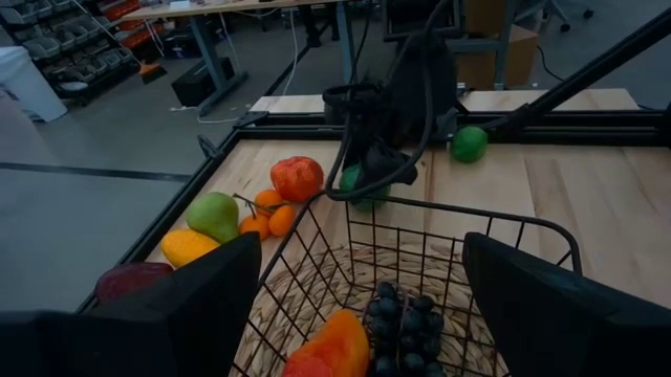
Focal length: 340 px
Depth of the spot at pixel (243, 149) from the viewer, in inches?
26.5
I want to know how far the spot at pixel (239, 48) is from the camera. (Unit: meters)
3.979
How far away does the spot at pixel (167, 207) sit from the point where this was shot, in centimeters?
54.6
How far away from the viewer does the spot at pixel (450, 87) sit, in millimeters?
324
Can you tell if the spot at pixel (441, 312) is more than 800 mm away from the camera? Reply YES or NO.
NO
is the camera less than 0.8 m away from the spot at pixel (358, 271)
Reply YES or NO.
YES
